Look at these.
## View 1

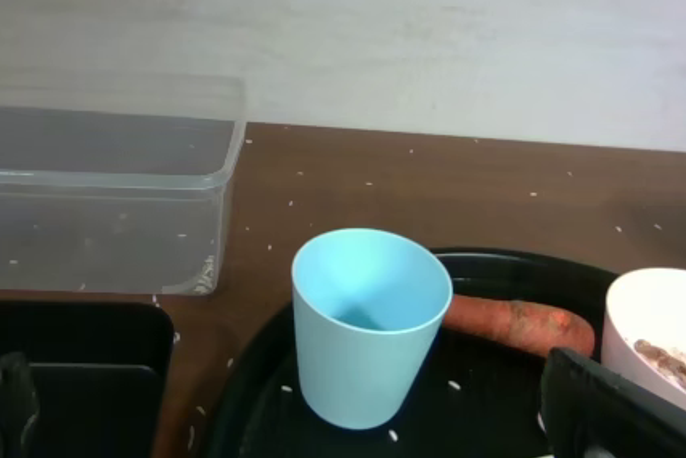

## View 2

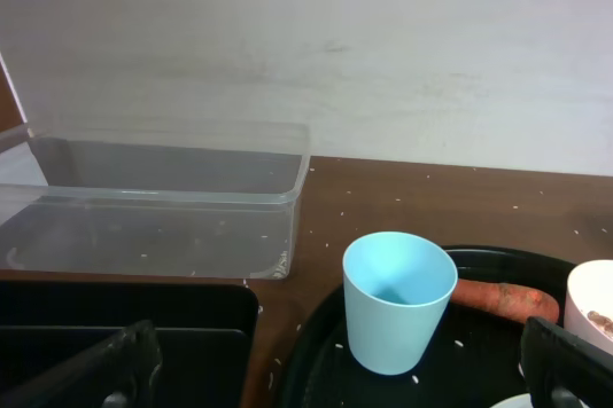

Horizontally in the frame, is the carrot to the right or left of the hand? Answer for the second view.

right

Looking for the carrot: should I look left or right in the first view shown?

right

